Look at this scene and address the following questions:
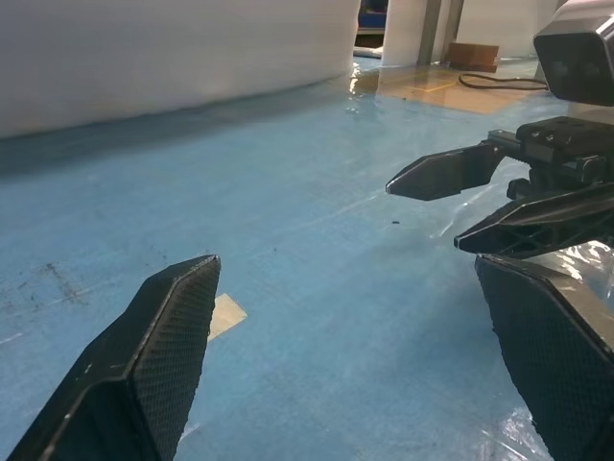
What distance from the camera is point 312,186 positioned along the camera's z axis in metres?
0.358

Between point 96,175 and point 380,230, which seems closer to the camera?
point 380,230

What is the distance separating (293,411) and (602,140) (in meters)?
0.204

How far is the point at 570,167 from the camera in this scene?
0.622 feet

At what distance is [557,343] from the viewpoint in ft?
0.230

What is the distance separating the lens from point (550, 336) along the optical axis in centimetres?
7.2

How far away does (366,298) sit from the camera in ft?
0.723

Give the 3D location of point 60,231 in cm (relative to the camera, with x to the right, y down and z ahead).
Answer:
(-18.6, -0.3, 28.2)

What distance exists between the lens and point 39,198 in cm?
33.5

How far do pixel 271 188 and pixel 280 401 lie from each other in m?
0.226

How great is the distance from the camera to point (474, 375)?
0.573 ft

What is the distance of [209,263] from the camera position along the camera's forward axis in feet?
0.312

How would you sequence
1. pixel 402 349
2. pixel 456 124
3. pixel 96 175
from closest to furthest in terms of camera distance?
pixel 402 349 < pixel 96 175 < pixel 456 124

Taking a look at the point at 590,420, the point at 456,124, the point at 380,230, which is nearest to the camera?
the point at 590,420

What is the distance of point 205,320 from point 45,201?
319 millimetres

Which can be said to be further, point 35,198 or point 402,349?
point 35,198

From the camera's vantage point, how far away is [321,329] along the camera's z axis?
0.651 feet

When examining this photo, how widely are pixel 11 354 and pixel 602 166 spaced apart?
30.5 centimetres

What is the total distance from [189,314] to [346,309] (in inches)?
5.56

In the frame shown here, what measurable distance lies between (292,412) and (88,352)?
0.113 metres

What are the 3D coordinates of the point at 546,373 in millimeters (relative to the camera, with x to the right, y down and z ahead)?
(48, 27, 74)

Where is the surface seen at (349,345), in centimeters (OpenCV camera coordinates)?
(2.2, 5.6, 19.0)

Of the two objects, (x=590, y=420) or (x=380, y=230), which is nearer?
(x=590, y=420)
